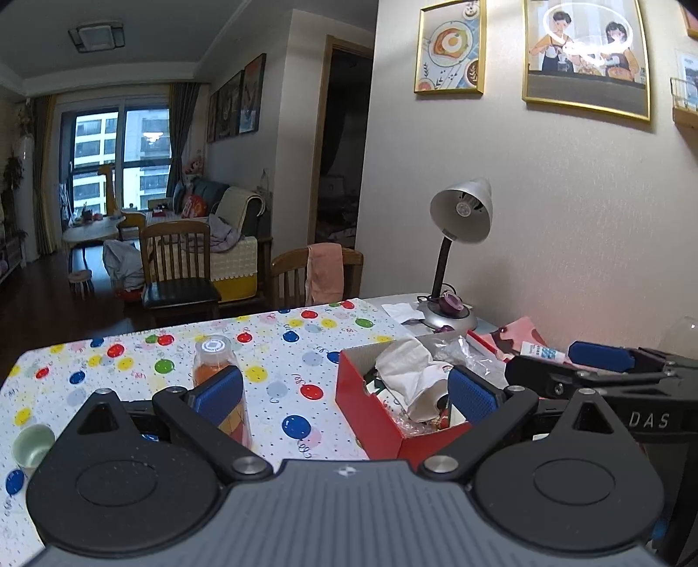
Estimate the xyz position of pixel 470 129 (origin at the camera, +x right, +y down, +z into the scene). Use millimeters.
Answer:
(397, -515, 906)

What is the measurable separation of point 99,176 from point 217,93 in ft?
7.13

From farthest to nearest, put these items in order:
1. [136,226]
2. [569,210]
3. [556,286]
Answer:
[136,226] → [556,286] → [569,210]

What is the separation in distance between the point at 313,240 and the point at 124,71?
11.613 feet

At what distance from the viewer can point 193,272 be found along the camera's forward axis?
1905 mm

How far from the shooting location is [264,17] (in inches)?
72.29

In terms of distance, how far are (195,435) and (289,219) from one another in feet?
7.85

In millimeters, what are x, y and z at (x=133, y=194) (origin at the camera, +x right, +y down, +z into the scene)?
(-3167, -1414, 3972)

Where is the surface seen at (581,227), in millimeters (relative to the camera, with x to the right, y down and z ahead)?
(612, -162, 682)

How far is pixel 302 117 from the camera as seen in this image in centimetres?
211.2

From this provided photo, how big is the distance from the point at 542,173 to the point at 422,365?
0.66 metres

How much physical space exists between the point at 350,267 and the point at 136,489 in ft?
4.77

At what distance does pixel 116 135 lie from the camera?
3.48 meters

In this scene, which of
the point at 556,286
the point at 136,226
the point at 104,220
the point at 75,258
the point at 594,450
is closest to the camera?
the point at 594,450

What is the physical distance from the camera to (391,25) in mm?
1058

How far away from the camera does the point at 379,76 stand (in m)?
1.19

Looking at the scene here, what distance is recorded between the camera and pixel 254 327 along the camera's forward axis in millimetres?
777

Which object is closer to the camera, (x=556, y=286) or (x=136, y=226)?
(x=556, y=286)

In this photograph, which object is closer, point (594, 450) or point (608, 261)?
point (594, 450)

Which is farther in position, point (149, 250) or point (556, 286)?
point (149, 250)

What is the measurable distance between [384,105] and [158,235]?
4.708 ft

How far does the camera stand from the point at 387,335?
80.3 cm

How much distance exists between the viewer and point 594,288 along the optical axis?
0.67 meters
